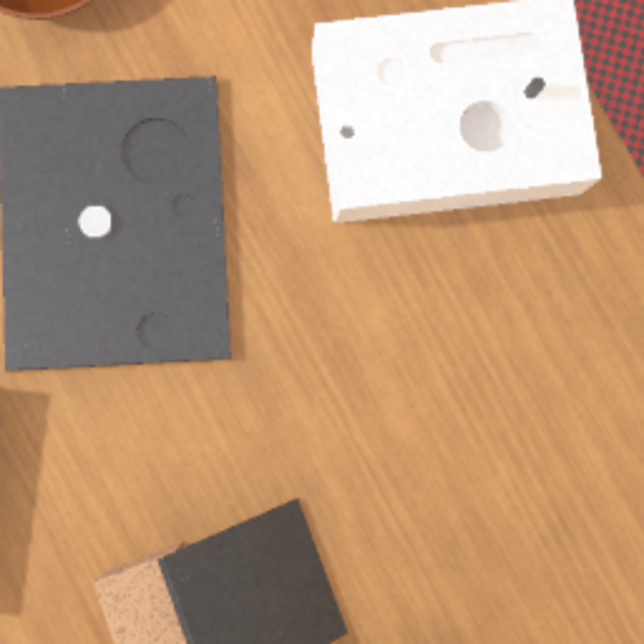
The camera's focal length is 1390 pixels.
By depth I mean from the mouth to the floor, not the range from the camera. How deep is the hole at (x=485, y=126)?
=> 1 inch
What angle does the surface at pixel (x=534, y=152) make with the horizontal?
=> 0°
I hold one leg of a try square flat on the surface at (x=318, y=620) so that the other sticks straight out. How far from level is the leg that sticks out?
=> 46°
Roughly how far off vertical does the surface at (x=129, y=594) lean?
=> 90°
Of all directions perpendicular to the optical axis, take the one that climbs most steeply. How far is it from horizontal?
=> 6°
